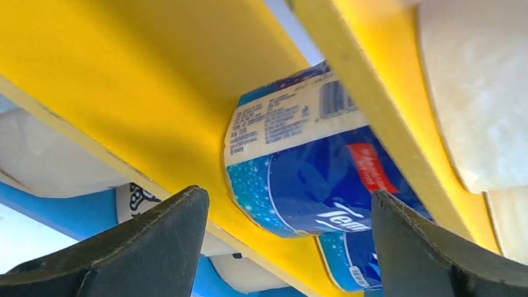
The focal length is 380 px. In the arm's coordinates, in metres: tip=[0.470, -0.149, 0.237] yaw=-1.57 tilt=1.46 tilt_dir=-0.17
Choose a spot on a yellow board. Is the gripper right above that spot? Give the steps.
Yellow board: pixel (118, 30)
Spot straight below the gripper: (152, 226)
Gap right in the image ≈ -0.046 m
Gap up in the image ≈ 0.093 m
Image right, in the arm's axes = (cos(yaw), sin(yaw)) = (cos(-1.57), sin(-1.57)) = (0.001, -1.000)
Image up, in the arm's axes = (-sin(yaw), cos(yaw)) = (1.000, 0.001)
Move = gap right × image right + gap up × image up = -0.046 × (0.001, -1.000) + 0.093 × (1.000, 0.001) = (0.093, 0.046) m
Target = tip + move = (0.470, -0.149) + (0.093, 0.046) = (0.563, -0.103) m
Length of the move = √(0.093² + 0.046²) = 0.104 m
Lined up (within 0.02 m)? 0.104 ≥ 0.02, so no
